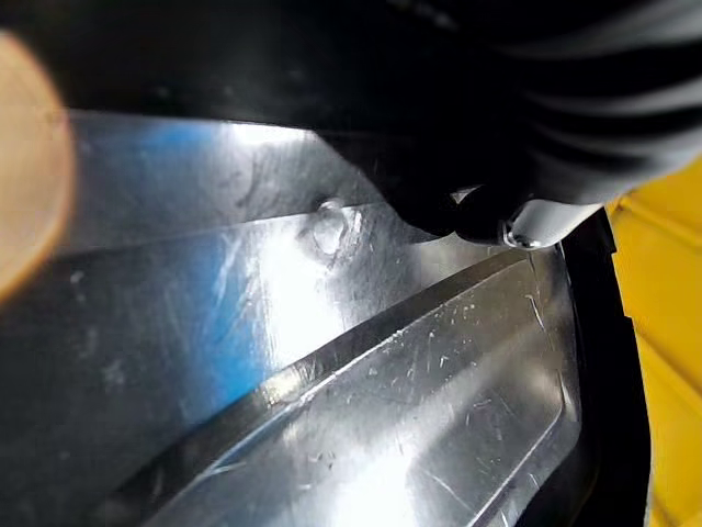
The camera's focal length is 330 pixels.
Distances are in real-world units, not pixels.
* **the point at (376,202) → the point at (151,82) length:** 5.1 cm.
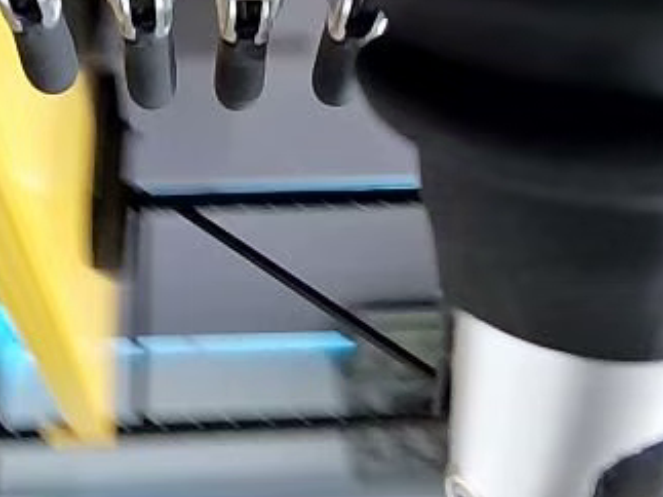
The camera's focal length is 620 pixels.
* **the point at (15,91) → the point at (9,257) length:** 17.0 cm.
